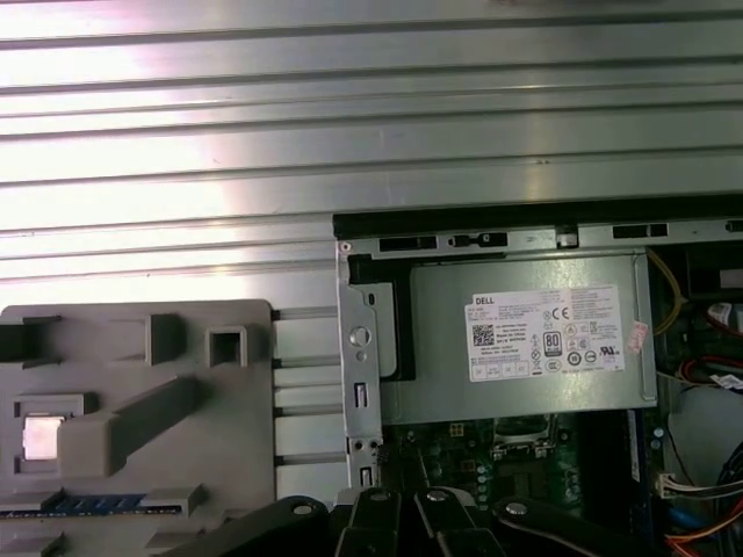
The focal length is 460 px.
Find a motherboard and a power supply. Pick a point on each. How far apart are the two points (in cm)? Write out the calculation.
Motherboard: at (463, 453), depth ~ 36.1 cm
Power supply: at (524, 337), depth ~ 22.4 cm
Offset in the image plane ~ 10.8 cm
Depth offset = 36.1 - 22.4 = 13.7 cm
Total distance = sqrt(offset in the image plane**2 + depth offset**2) = sqrt(10.8**2 + 13.7**2) = 17.4 cm
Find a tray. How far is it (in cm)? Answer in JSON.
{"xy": [115, 337], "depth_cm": 37.0}
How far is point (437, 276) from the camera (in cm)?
22.3
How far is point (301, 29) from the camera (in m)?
0.39
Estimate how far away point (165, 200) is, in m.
0.38
